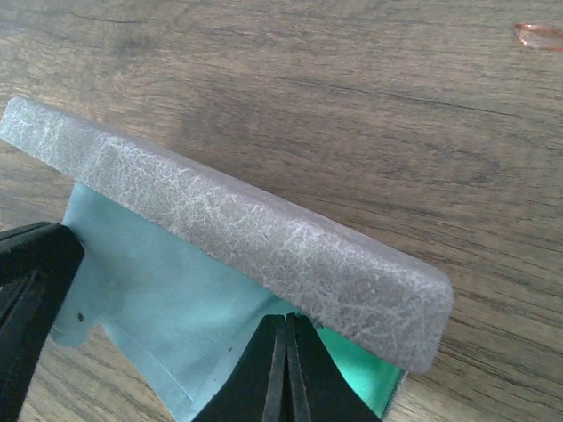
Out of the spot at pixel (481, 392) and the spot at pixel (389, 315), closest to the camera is the spot at pixel (389, 315).
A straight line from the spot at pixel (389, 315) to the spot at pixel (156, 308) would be 10.2 centimetres long.
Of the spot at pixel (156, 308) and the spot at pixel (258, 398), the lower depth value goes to the spot at pixel (258, 398).
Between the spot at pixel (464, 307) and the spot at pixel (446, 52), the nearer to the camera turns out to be the spot at pixel (464, 307).
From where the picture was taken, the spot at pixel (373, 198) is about 15.1 centimetres away.
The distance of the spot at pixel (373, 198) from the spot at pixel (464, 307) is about 5.5 centimetres.
